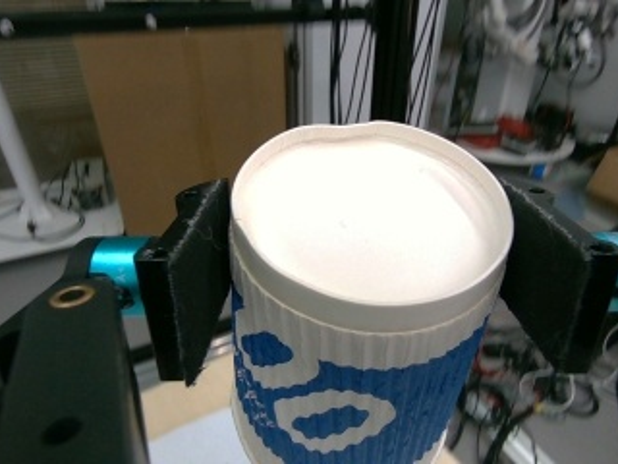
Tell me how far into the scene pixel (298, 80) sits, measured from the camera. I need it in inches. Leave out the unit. 71.0
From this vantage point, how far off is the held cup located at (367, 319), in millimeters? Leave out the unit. 74
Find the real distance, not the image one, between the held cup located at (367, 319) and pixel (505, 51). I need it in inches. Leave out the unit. 111.5
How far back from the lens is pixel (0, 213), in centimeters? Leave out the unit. 197.9
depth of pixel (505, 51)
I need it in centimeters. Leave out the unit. 242.2
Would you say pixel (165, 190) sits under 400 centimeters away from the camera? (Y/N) Y
